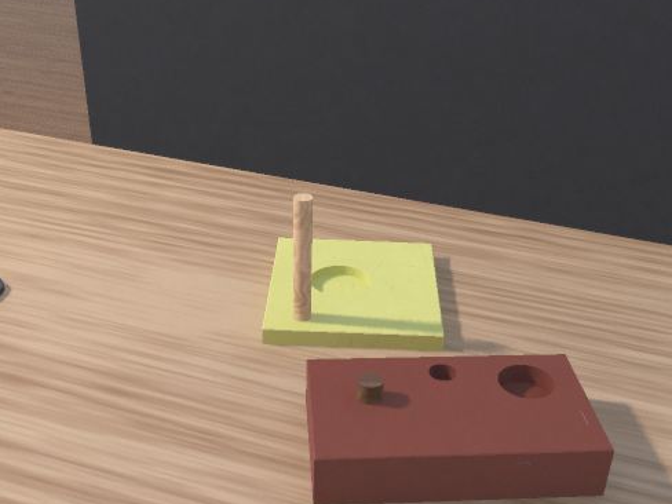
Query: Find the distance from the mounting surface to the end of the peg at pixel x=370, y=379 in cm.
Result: 0.9cm
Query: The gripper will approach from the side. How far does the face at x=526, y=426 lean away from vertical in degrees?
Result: 90 deg
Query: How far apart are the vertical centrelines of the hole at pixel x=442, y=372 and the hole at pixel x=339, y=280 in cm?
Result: 11.0cm
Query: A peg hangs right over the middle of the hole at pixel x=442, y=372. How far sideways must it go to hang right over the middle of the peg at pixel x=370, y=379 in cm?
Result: 3.6cm
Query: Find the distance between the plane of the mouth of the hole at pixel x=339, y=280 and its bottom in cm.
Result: 0.5cm
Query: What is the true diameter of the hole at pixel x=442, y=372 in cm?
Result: 1.2cm
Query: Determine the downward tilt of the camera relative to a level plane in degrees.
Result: 28 deg
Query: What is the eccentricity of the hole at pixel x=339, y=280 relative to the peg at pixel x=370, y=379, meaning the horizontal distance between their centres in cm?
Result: 12.0cm
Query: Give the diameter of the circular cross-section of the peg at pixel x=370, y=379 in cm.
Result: 1.0cm
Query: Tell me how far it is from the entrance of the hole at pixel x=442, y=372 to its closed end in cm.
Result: 0.7cm
